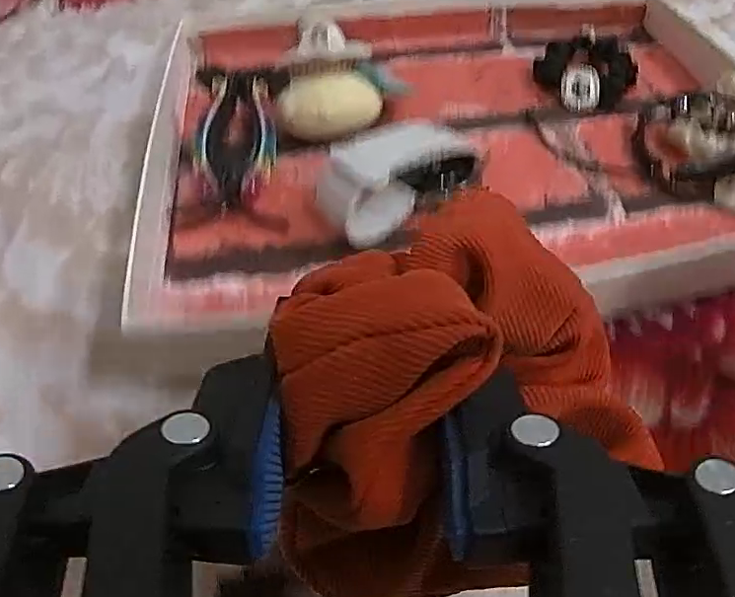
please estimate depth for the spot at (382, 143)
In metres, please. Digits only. 0.242
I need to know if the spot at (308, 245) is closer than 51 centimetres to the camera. Yes.
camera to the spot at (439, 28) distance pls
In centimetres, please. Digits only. 36.4
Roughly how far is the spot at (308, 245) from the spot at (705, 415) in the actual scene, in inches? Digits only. 7.0
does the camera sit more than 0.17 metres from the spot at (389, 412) No.
